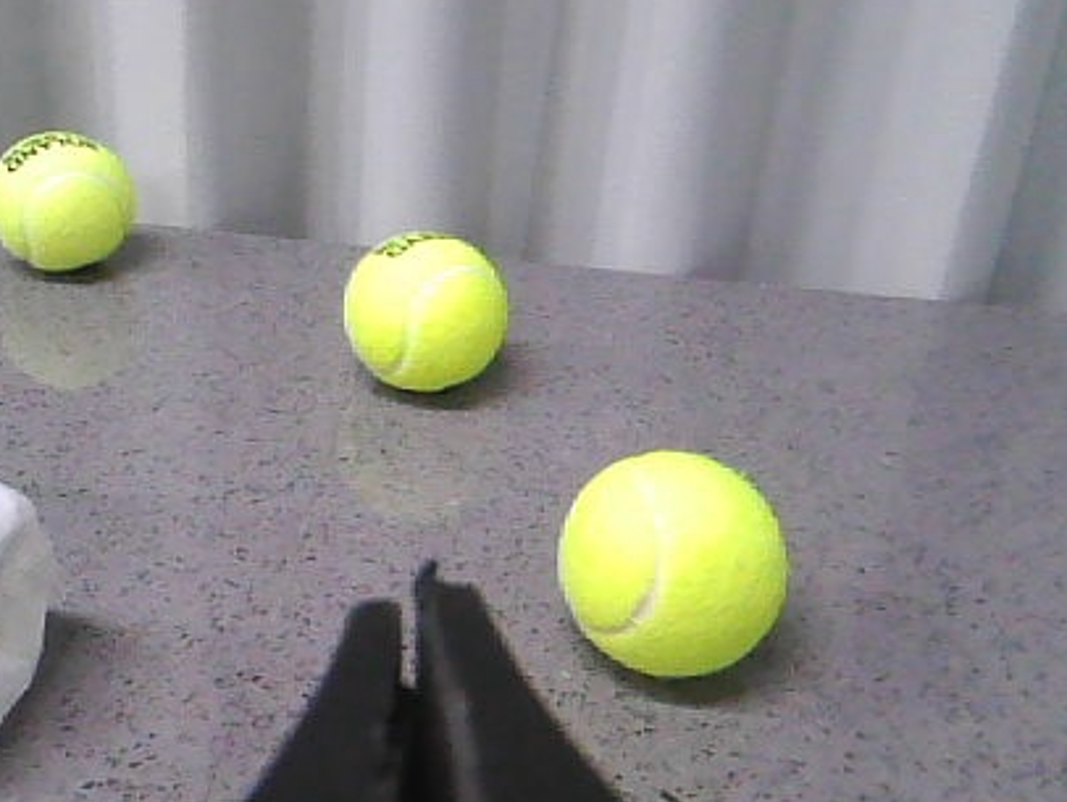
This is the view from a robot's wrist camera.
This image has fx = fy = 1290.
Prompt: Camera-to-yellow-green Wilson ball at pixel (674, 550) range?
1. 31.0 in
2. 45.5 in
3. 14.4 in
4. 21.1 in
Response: 3.

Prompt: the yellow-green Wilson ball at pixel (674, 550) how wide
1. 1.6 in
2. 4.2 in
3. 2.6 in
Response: 3.

